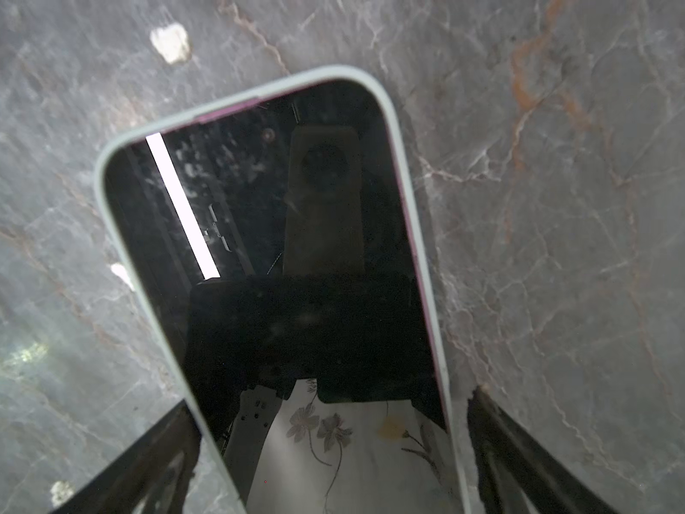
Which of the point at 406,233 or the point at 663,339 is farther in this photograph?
the point at 663,339

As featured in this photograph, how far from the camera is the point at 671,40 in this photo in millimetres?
80

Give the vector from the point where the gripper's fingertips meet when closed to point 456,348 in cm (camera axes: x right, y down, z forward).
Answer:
(4.2, -1.9, 0.4)

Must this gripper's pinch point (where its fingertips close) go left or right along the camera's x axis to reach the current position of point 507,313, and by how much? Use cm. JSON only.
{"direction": "right", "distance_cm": 5.8}

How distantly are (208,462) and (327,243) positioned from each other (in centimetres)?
8.8

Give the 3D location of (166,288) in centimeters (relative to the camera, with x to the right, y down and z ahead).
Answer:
(-4.6, 0.7, 7.4)

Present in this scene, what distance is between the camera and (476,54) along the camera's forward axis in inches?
3.03

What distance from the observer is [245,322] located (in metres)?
0.08

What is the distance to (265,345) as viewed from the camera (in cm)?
8.1

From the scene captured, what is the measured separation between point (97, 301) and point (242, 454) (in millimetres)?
62

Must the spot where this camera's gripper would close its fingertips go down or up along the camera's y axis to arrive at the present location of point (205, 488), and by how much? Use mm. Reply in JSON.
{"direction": "down", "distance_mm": 31}

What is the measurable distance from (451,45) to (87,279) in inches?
4.68

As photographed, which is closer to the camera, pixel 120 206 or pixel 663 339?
pixel 120 206

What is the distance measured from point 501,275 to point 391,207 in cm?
4.6

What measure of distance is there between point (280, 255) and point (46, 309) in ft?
0.24

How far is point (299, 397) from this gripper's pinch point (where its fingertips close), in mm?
15

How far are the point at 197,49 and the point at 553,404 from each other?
155 millimetres

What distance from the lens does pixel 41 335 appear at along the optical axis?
0.282ft

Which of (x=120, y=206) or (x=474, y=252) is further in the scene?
(x=474, y=252)

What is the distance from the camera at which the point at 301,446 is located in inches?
3.63

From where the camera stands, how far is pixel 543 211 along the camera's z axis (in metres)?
0.09

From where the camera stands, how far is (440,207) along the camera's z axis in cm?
8.7

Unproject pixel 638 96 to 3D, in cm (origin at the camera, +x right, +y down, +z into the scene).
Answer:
(8.3, -4.3, 8.4)

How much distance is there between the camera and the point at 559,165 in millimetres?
87

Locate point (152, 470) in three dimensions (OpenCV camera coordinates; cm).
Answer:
(-4.7, 4.9, 7.2)
